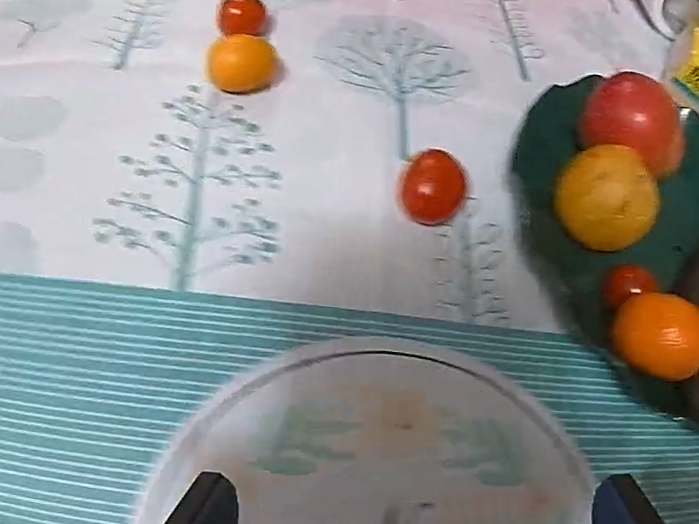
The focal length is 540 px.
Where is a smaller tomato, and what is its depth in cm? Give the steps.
Location: (434, 181)
Edge pixels: (403, 172), (462, 202)
Size in the image = √((462 - 403)² + (202 - 172)²) = 66 px
True size ≈ 3.0 cm
Distance from the camera = focal length × true size / size in the image = 540 × 3.0 / 66 = 24.5 cm
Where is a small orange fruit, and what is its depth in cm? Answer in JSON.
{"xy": [664, 336], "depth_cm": 21.3}
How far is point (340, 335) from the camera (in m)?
0.225
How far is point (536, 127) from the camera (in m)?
0.273
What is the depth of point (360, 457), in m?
0.209
